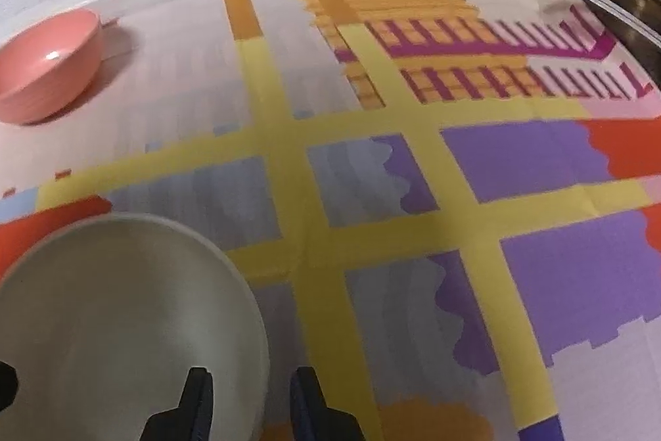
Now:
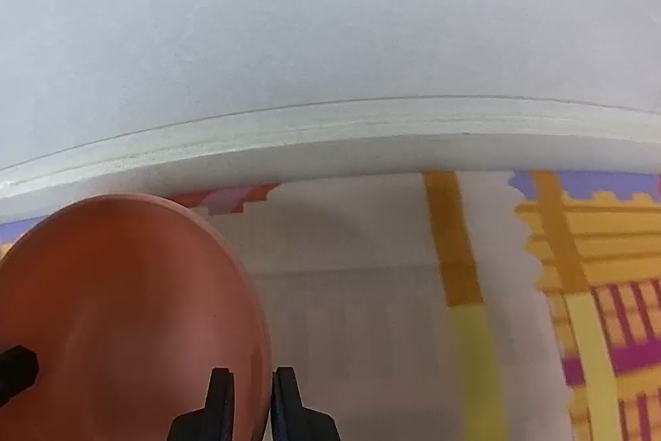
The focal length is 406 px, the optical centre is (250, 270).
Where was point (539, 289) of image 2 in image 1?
[312, 25]
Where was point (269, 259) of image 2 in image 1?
[115, 49]
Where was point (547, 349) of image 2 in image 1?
[318, 47]
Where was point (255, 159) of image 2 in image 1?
[109, 2]
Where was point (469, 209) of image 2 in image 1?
out of view
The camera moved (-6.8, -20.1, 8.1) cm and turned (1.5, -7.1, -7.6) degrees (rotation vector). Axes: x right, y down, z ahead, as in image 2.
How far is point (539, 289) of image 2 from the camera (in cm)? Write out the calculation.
Same point in image 1: (312, 25)
Lens distortion: too large to triangulate
Depth ≈ 21.0 cm
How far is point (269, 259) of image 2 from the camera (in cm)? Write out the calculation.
Same point in image 1: (115, 49)
Lens distortion: too large to triangulate
Depth ≈ 25.6 cm
